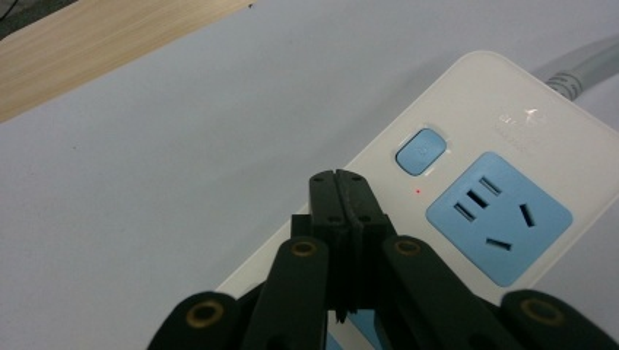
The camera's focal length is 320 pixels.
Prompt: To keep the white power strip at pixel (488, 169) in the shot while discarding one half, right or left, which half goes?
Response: left

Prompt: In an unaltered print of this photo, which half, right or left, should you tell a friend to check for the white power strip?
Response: right

